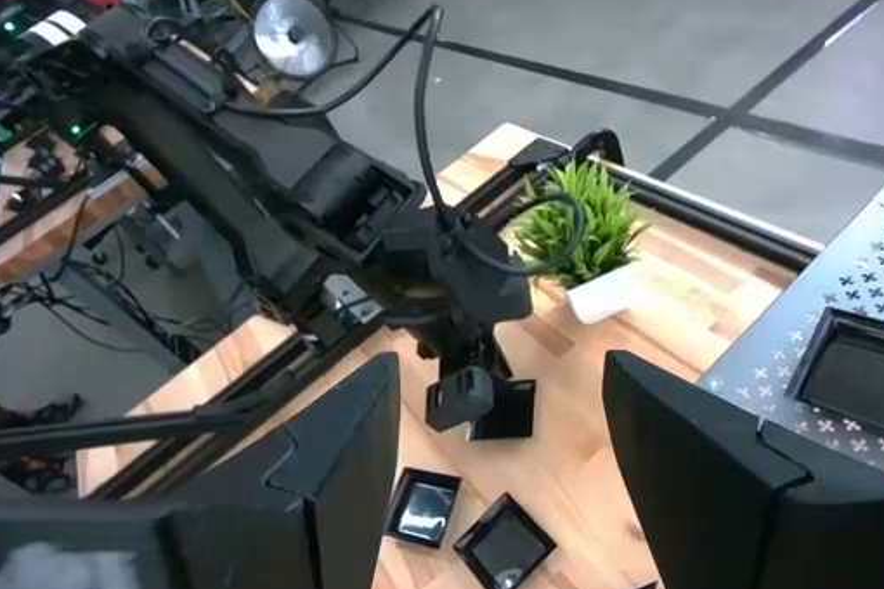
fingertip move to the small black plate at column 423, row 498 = Left 45 mm, then down 295 mm, then forward 304 mm.
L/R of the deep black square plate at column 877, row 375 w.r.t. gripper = Right.
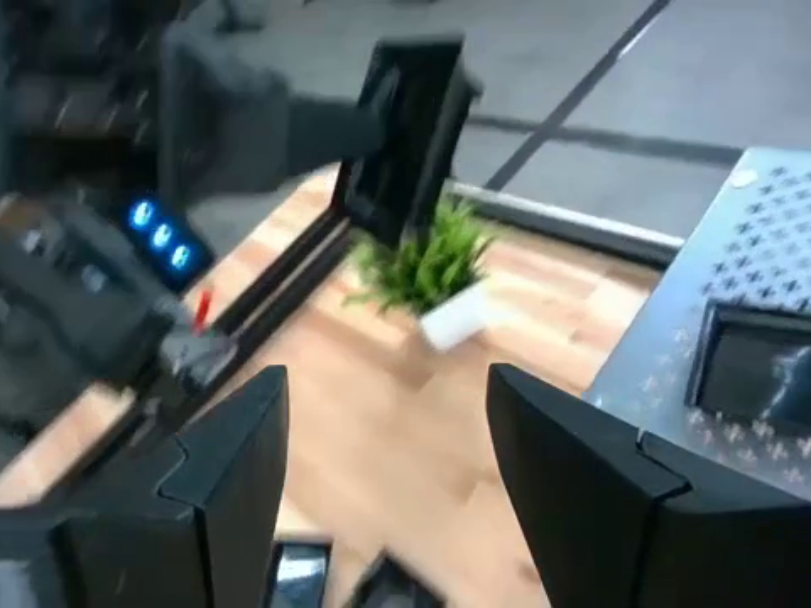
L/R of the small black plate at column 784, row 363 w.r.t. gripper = Right.
